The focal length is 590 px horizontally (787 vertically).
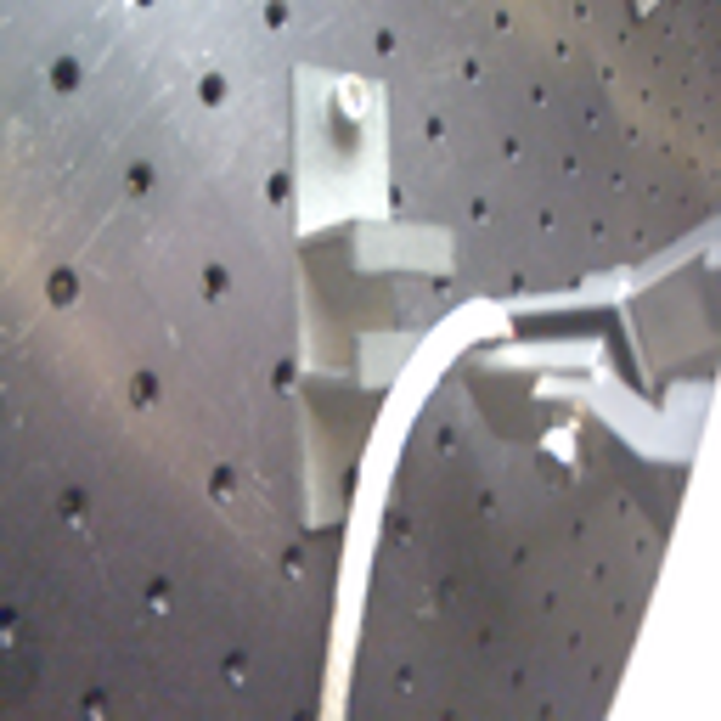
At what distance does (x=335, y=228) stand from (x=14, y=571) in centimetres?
8.9

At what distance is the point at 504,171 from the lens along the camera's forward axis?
0.19 meters

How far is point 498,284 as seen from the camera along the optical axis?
18.8 cm

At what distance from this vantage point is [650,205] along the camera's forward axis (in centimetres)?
25.1

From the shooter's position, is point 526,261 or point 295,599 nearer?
point 295,599

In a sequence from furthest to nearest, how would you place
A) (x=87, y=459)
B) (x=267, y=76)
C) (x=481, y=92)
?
(x=481, y=92)
(x=267, y=76)
(x=87, y=459)

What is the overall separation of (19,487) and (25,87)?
0.06 meters

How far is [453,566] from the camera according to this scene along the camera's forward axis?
0.579 feet

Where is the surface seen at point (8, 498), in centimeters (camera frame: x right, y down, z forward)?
(-7.3, 2.1, 10.5)

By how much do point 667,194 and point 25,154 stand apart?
271 millimetres

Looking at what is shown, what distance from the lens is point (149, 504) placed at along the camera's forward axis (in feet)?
0.40

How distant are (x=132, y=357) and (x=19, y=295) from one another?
0.03 m

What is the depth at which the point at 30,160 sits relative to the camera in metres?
0.11

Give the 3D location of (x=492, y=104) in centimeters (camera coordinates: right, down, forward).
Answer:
(4.2, -6.5, 18.7)

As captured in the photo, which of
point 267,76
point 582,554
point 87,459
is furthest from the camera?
point 582,554

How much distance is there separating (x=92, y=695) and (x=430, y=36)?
0.17m

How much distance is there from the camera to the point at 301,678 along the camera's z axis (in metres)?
0.14

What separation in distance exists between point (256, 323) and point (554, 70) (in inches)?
5.62

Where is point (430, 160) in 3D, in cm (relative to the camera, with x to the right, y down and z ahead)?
(1.9, -4.5, 17.0)

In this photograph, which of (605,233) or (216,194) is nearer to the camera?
(216,194)

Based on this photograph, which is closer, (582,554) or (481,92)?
(481,92)

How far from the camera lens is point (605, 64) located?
0.758ft

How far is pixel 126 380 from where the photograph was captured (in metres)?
0.12
